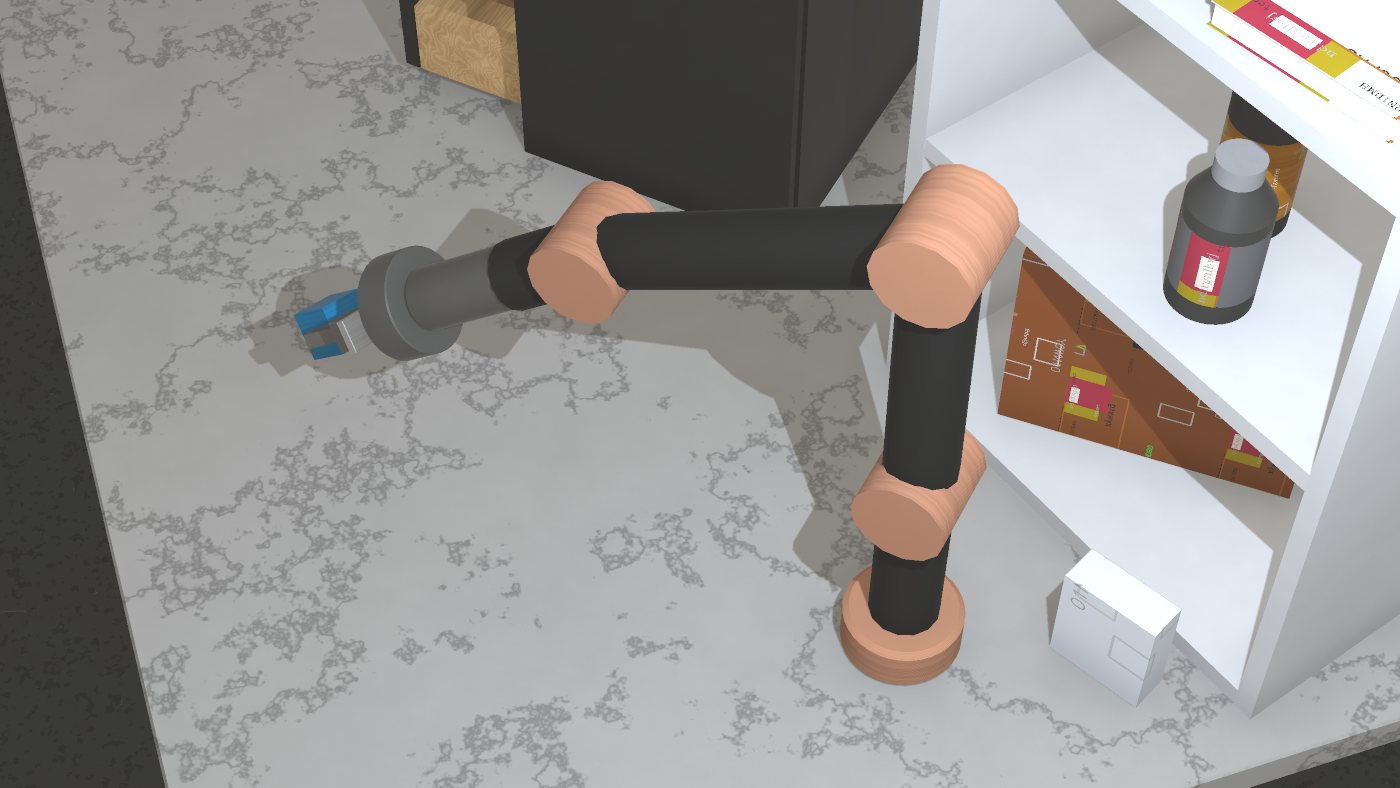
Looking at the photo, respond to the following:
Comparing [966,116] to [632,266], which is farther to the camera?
[966,116]

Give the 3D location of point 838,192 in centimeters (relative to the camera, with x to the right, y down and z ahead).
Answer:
(10.5, -15.3, 176.8)

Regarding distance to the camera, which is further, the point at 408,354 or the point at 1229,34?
the point at 408,354

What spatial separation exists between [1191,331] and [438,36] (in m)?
0.69

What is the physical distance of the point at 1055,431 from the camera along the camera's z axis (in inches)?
62.95

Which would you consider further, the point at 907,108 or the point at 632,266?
the point at 907,108

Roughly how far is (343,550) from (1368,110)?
735mm

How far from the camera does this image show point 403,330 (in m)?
1.49

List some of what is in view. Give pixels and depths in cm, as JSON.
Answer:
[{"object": "box", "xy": [1114, 627], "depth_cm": 143.6}]

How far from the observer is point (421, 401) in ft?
5.36

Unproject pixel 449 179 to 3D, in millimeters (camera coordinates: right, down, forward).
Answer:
(-191, -164, 1775)

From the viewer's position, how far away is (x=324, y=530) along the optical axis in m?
1.56

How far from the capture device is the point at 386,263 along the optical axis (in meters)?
1.49

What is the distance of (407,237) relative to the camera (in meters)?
1.74

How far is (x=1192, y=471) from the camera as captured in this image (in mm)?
1577

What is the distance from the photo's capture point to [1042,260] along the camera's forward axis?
4.865ft

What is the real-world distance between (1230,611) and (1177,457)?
12.1 cm

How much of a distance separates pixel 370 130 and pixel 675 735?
59.8 cm
